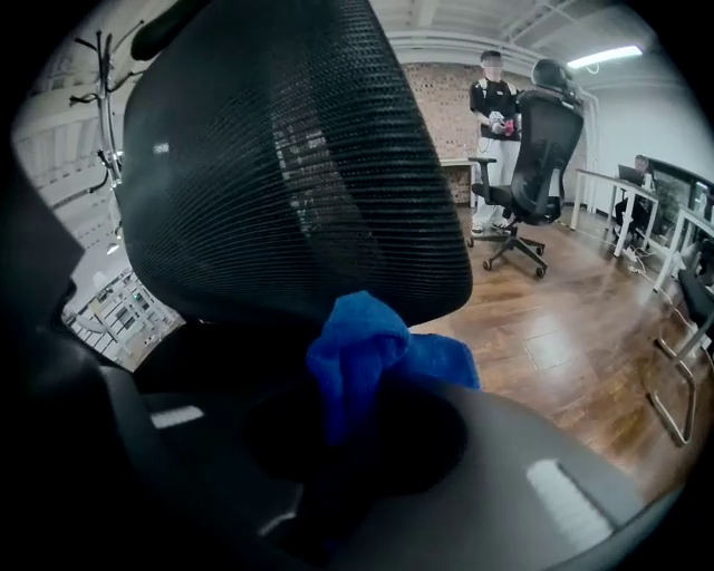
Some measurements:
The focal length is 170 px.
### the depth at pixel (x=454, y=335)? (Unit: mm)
~673 millimetres

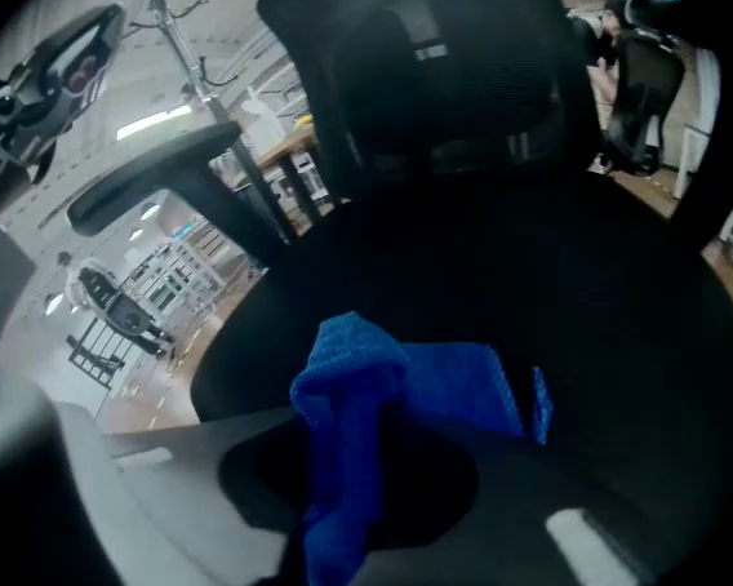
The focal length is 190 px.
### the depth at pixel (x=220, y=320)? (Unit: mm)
~1461 millimetres

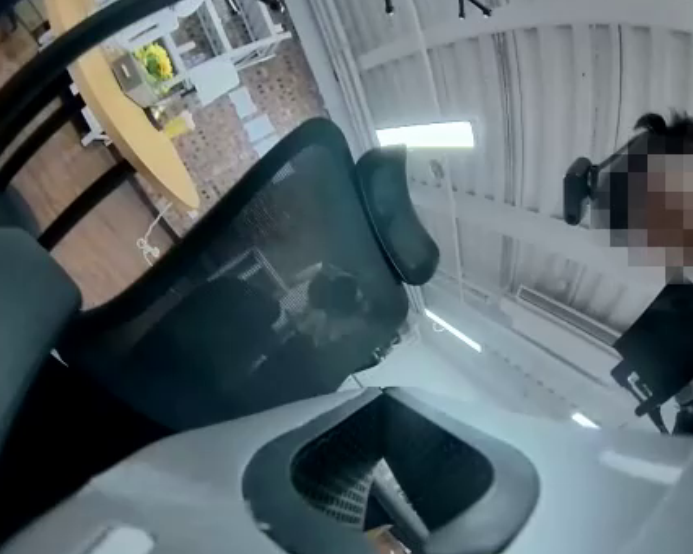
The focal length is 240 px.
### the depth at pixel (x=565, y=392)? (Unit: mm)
~2362 millimetres

